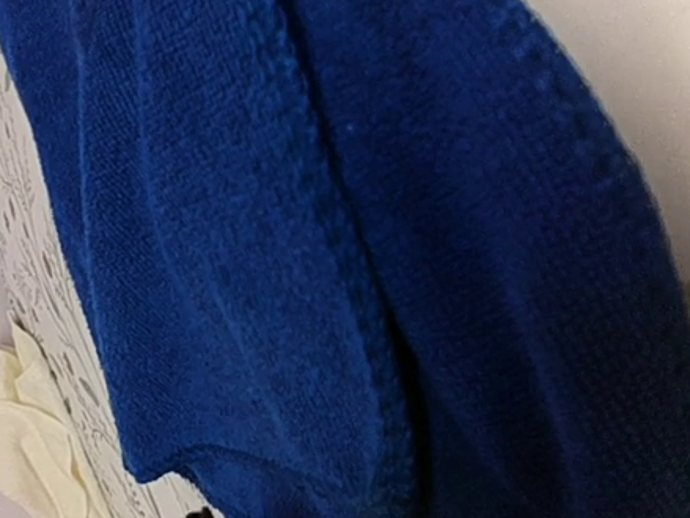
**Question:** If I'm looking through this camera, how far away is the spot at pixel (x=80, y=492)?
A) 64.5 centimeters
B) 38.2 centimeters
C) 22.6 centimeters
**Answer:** B)

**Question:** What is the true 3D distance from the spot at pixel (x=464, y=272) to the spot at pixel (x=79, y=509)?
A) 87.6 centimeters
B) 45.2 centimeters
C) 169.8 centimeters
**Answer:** B)

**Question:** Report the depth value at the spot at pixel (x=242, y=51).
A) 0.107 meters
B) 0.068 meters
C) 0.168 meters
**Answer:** B)

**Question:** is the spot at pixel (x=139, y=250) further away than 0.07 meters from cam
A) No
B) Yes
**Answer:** B)

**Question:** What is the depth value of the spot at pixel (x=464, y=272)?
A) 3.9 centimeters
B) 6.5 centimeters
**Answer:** B)

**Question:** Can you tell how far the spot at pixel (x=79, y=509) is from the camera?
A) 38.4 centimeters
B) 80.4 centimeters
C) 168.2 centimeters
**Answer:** A)

